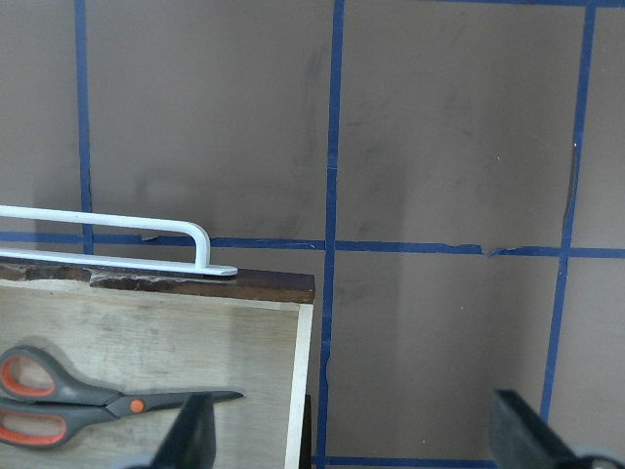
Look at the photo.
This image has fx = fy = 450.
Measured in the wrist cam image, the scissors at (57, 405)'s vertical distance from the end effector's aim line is nine centimetres down.
